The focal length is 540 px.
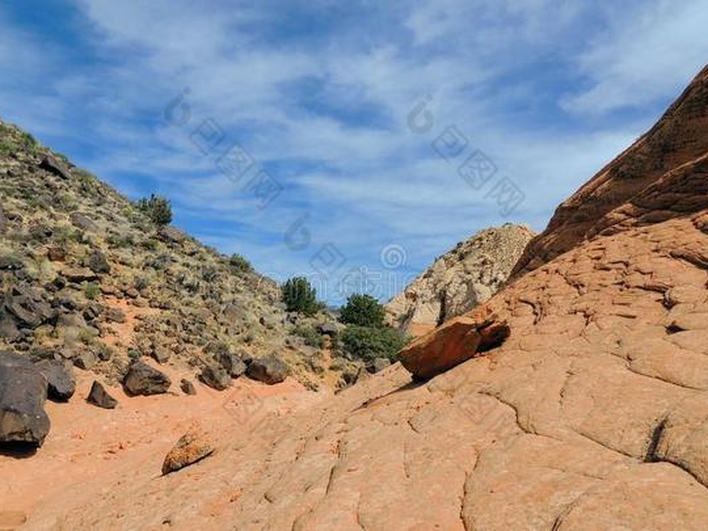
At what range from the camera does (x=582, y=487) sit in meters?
4.95

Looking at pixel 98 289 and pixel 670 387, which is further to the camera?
pixel 98 289

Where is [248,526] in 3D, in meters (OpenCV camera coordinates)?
(-1.38, 3.42, 7.09)

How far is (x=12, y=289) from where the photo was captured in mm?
21163

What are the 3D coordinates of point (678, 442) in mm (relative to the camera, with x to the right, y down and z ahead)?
(2897, 1582, 4942)

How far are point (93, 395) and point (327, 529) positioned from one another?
49.3 feet

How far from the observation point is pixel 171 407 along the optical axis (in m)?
19.9

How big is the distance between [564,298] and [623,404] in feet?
13.4

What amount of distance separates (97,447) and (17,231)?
1581 centimetres

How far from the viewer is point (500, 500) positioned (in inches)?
211

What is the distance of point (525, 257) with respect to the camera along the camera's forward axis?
14713 millimetres

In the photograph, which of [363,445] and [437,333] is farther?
[437,333]

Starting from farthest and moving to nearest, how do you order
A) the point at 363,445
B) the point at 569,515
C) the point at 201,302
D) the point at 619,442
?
1. the point at 201,302
2. the point at 363,445
3. the point at 619,442
4. the point at 569,515

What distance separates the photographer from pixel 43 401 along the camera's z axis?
51.8 feet

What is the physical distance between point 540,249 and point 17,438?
14.7 meters

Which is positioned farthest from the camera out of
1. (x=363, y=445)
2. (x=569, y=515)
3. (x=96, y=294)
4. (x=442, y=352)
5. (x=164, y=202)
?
(x=164, y=202)

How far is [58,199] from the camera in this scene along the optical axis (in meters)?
33.8

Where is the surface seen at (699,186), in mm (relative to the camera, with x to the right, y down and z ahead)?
(6104, -1390, 9792)

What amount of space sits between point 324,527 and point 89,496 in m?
8.45

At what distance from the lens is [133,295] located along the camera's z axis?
1040 inches

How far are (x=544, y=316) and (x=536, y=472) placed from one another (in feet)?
15.7

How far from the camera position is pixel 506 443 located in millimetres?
6362
